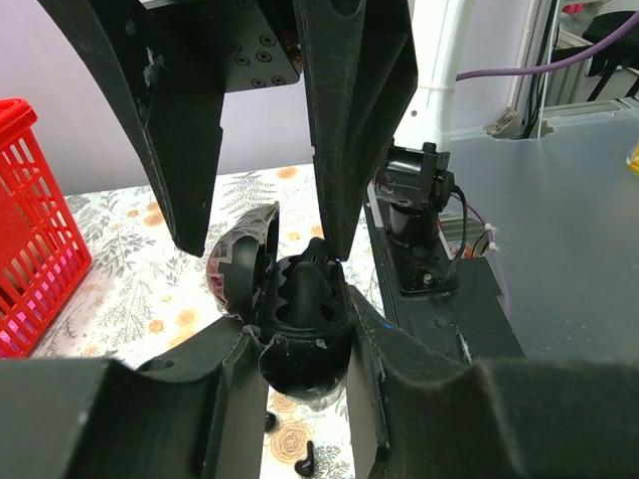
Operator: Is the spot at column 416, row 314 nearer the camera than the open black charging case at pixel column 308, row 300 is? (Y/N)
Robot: N
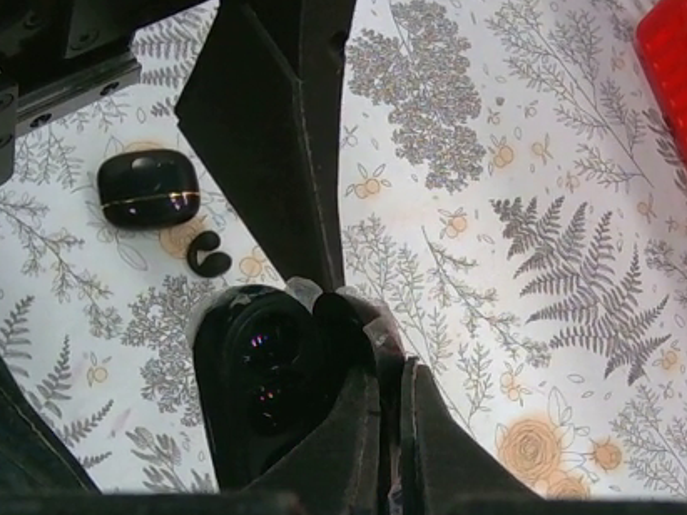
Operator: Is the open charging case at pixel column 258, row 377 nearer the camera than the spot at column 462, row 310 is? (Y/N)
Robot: Y
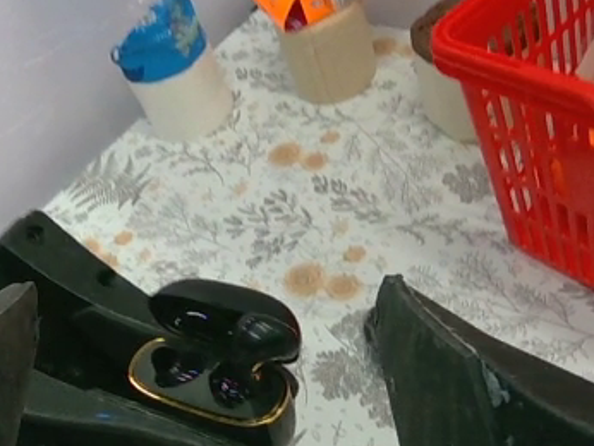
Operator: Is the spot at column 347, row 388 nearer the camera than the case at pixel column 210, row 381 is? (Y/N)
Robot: N
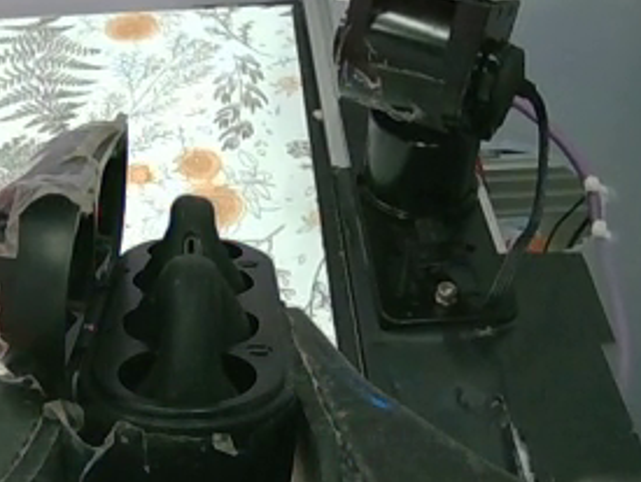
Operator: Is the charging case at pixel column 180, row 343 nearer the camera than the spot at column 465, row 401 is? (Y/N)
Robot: Y
